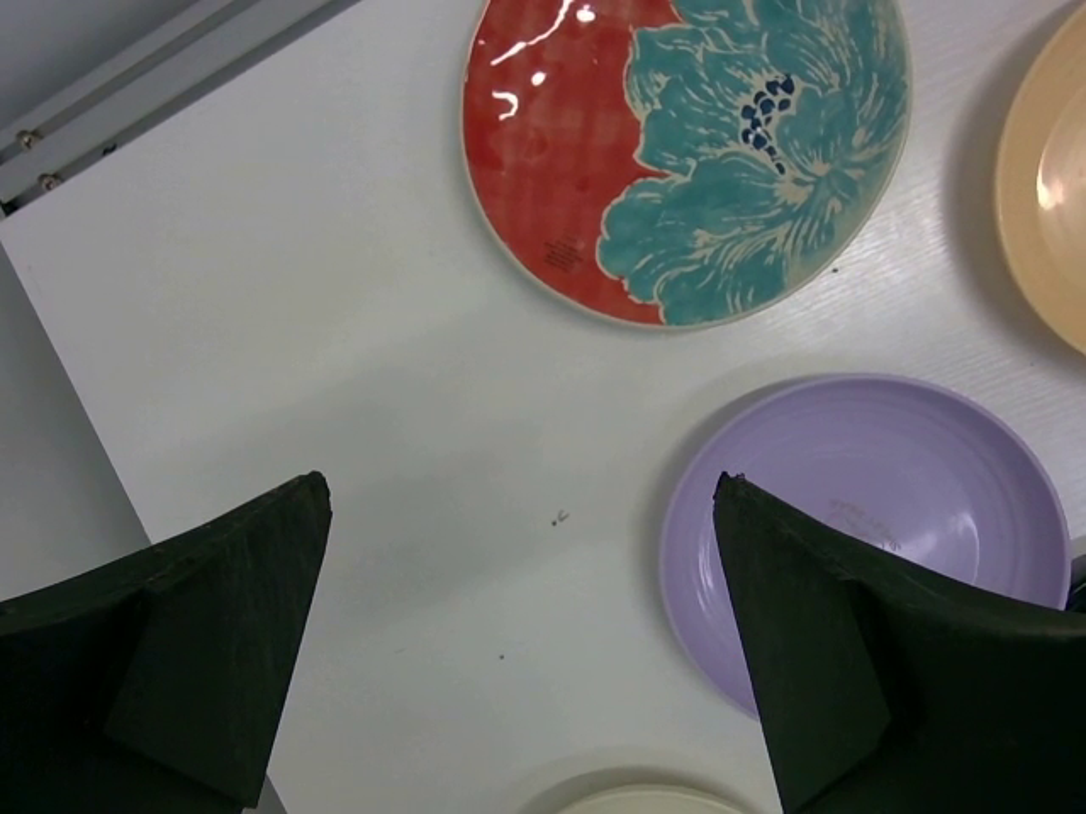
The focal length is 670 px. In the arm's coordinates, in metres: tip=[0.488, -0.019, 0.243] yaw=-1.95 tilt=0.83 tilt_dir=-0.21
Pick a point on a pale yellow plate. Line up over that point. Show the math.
Pale yellow plate: pixel (1042, 151)
Spot straight below the gripper: (609, 416)
Gap right in the picture ≈ 0.212 m
Gap up in the picture ≈ 0.131 m
Picture right, in the arm's axes = (cos(yaw), sin(yaw)) = (cos(-1.95), sin(-1.95)) = (-0.370, -0.929)
Picture up, in the arm's axes = (-sin(yaw), cos(yaw)) = (0.929, -0.370)
Move = gap right × picture right + gap up × picture up = 0.212 × (-0.370, -0.929) + 0.131 × (0.929, -0.370) = (0.043, -0.245) m
Target = tip + move = (0.488, -0.019) + (0.043, -0.245) = (0.531, -0.264) m
Distance to move = √(0.043² + (-0.245)²) = 0.249 m
Already lined up (within 0.02 m)? 0.249 ≥ 0.02, so no
